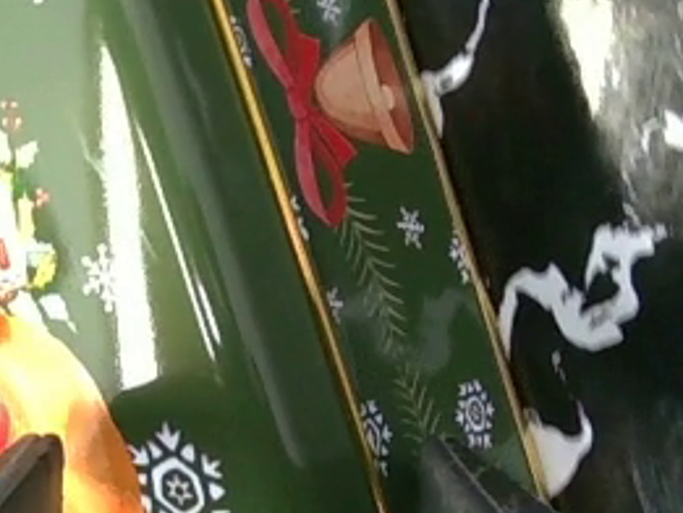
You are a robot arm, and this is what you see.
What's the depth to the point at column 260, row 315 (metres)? Approximately 0.133 metres.
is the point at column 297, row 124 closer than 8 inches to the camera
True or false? True.
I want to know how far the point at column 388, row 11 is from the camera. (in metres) Approximately 0.168 metres.
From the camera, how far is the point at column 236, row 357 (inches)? Approximately 5.2 inches.
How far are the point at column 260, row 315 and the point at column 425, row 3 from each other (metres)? Approximately 0.068 metres.
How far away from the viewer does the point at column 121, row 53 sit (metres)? Approximately 0.131 metres.
